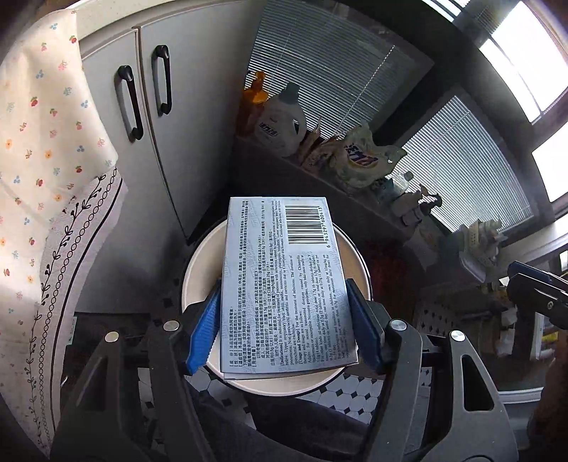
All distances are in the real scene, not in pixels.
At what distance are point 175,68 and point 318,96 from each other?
19.32 inches

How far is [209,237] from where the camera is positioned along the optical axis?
0.781 feet

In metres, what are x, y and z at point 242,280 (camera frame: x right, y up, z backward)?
(-0.020, -0.026, -0.103)

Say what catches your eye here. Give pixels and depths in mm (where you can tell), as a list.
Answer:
- floral cloth (43, 142)
- flat medicine box (286, 284): 103 mm
- round white trash bin (355, 259): 285 mm

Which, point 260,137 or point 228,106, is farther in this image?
point 260,137

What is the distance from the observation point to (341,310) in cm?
9.8

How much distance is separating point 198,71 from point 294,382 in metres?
0.491

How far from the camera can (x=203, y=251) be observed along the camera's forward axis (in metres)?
0.237

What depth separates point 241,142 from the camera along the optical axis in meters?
0.707

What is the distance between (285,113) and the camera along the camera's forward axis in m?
0.575

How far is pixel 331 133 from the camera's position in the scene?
69.7 cm

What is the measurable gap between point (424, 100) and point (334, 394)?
123.4cm

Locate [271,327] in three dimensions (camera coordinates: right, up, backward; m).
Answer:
(-0.006, -0.045, -0.091)

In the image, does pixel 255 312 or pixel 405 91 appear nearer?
pixel 255 312

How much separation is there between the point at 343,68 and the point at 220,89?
0.356 metres

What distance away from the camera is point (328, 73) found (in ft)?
1.691

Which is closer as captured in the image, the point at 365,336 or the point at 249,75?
the point at 365,336

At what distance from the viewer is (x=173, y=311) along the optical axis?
2.501ft
